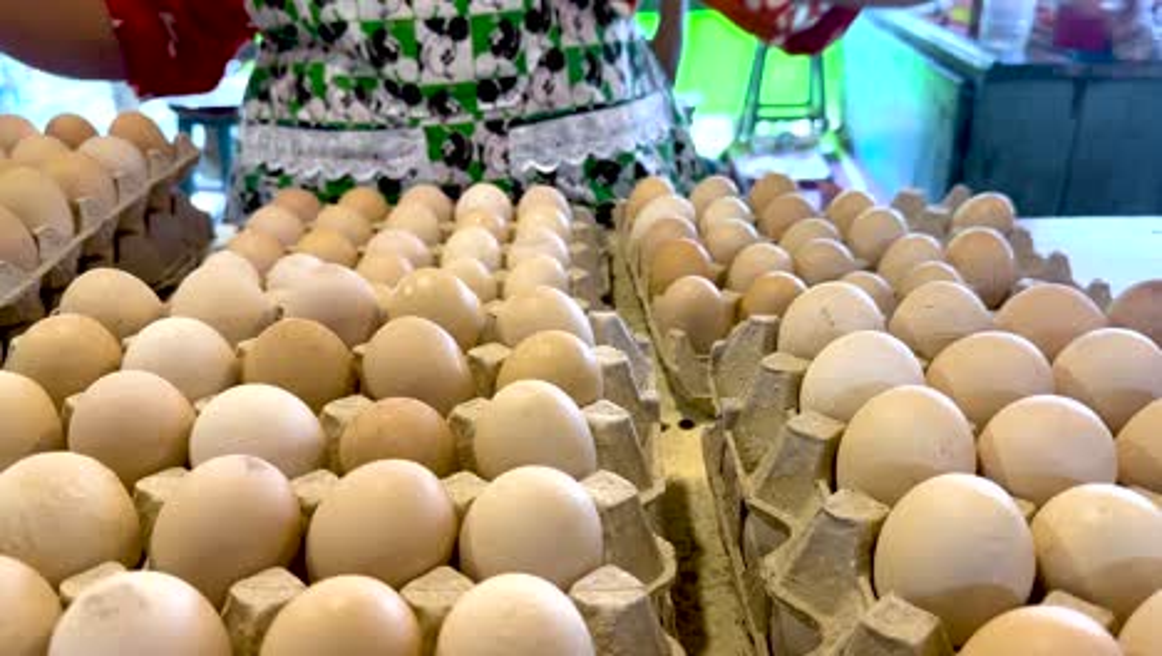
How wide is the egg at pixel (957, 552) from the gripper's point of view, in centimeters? 4 centimeters
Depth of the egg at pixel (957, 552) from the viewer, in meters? 0.45 meters
